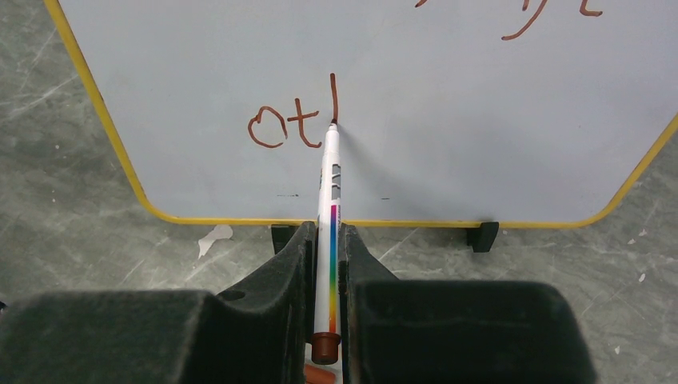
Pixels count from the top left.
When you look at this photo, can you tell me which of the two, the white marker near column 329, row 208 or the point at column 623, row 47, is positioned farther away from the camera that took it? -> The point at column 623, row 47 is more distant.
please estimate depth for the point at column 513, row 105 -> The depth is 0.202m.
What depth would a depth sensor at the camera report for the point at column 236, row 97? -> It's 0.197m away.
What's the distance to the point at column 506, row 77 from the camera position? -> The camera is 0.190m from the point at column 506, row 77.
